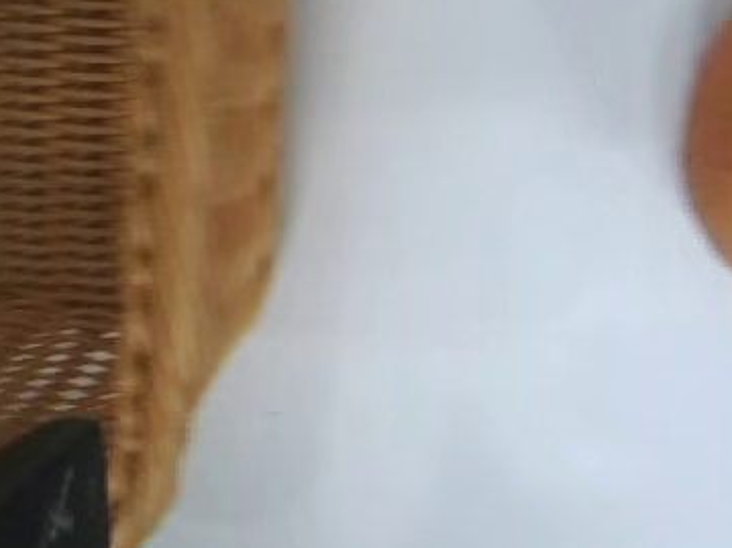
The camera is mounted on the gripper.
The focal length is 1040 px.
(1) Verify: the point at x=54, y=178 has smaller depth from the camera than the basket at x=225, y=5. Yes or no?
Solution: No
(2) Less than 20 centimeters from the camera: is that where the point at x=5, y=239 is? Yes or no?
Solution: No
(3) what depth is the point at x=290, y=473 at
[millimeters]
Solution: Estimated at 332 millimeters.
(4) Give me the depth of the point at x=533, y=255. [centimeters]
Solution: It's about 29.1 centimeters away.
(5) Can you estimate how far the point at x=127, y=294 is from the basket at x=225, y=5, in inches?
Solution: It's about 2.5 inches.
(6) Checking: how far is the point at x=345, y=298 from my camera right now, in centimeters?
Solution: The point at x=345, y=298 sits about 31.5 centimeters away.
